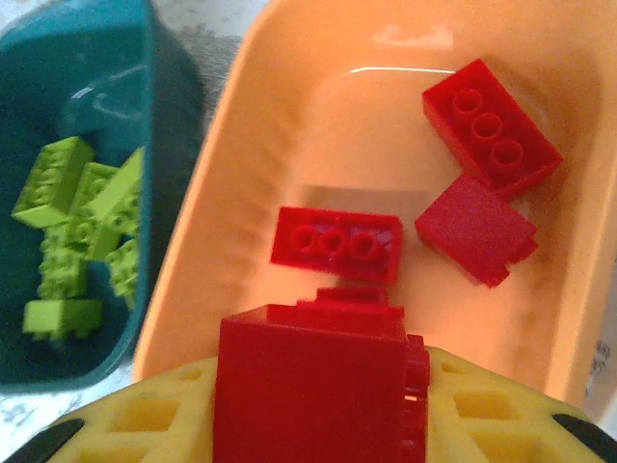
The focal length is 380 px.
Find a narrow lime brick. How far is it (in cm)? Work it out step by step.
Position in the image: (45, 197)
Edge pixels: (34, 226), (74, 137)
Span in the image = sqrt((74 - 34)^2 + (226 - 137)^2) = 98 px
Actual span ≈ 7.1 cm
Depth = focal length * actual span / span in the image = 380 * 7.1 / 98 = 27.5 cm
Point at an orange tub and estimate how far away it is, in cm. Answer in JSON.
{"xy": [320, 125], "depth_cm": 22.7}
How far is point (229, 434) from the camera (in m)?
0.06
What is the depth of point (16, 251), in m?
0.27
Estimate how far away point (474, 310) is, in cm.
17.9
